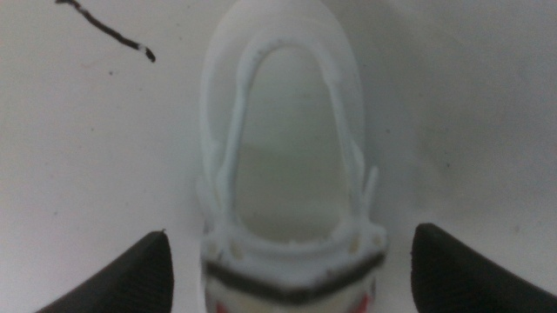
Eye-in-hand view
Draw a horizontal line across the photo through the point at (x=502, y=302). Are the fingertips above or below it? Above.
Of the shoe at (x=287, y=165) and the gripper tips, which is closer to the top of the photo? The shoe at (x=287, y=165).
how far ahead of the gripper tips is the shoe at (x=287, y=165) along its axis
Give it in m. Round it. ~0.02 m.
